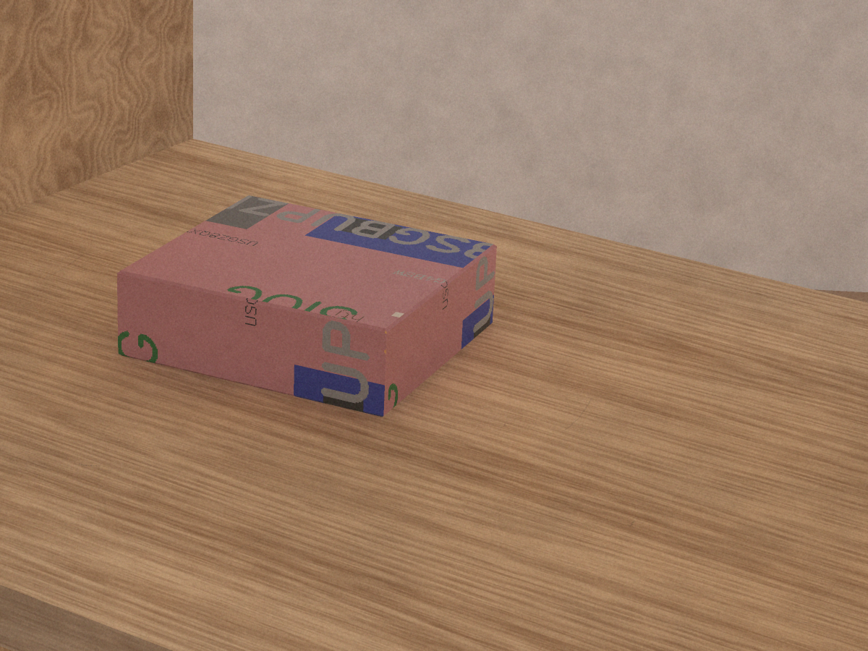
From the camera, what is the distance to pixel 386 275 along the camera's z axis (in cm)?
63.6

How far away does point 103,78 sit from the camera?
77.8 cm

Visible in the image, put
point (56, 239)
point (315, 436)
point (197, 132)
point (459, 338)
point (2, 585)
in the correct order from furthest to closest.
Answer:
point (197, 132) → point (56, 239) → point (459, 338) → point (315, 436) → point (2, 585)

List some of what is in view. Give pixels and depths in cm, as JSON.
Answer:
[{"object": "box", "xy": [307, 303], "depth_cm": 61.4}]

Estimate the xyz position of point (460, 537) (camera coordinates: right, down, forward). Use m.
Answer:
(0.007, 0.053, 0.547)

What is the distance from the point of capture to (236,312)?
0.618 metres

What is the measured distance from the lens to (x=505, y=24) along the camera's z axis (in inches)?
132.07

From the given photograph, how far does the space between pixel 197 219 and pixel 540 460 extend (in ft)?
0.687

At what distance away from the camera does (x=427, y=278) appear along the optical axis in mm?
636

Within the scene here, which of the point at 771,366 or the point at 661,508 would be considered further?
the point at 771,366

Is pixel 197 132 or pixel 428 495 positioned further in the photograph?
pixel 197 132

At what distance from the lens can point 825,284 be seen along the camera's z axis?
11.505 feet

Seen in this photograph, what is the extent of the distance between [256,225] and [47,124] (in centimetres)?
12.4

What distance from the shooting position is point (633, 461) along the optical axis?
1.938 ft

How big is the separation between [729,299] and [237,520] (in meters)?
0.220

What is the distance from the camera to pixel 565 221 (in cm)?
347.7

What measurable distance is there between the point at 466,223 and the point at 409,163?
2.695 m

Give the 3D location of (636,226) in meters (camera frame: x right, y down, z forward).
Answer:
(0.324, -0.158, 3.477)
